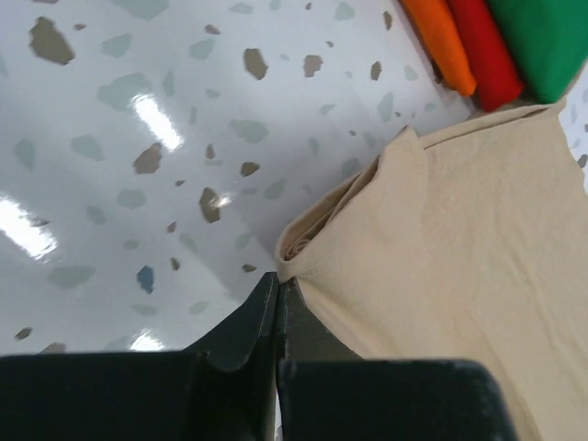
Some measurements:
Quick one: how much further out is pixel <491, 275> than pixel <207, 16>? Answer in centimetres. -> 9 centimetres
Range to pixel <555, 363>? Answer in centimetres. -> 34 centimetres
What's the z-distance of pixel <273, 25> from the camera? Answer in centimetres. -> 22 centimetres
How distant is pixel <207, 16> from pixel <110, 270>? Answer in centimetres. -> 16 centimetres
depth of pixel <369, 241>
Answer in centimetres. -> 22 centimetres
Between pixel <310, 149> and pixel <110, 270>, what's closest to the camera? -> pixel <110, 270>
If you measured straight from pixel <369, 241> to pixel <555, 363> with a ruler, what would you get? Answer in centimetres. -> 26 centimetres
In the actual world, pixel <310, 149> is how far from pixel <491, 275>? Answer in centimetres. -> 19 centimetres
